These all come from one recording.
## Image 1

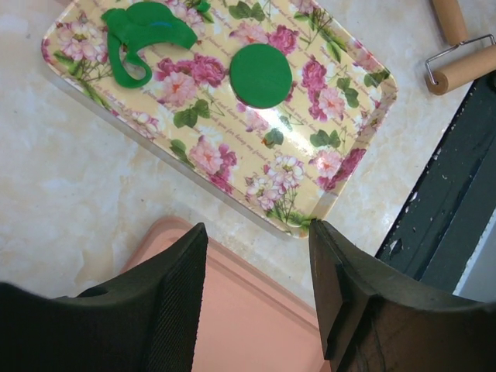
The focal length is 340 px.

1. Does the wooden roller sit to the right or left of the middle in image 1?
right
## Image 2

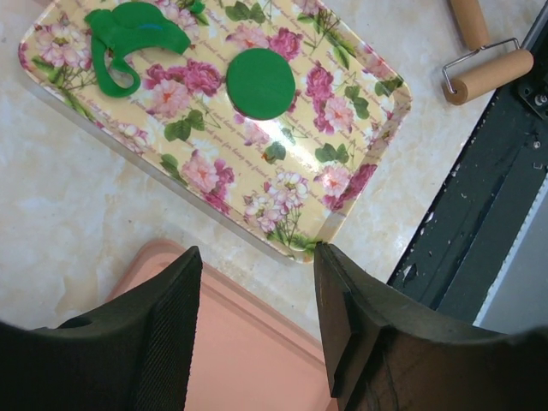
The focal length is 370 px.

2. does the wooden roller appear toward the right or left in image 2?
right
